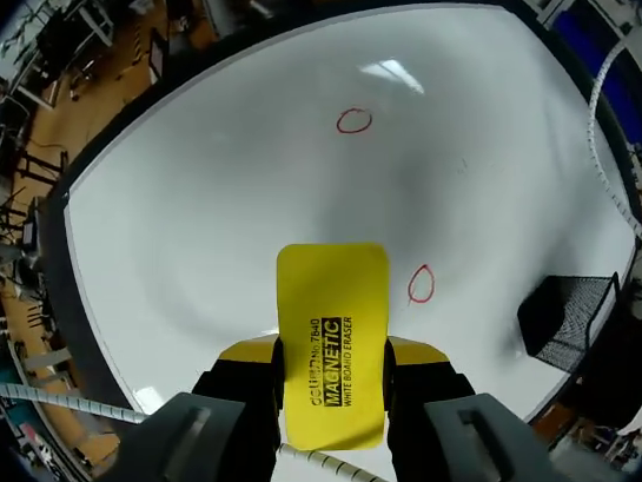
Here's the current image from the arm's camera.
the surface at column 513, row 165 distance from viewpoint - 200 mm
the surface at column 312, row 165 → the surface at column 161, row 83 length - 240 mm
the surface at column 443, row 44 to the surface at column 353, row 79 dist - 152 mm
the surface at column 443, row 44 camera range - 214 mm
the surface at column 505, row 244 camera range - 195 mm
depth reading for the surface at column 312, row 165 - 204 mm
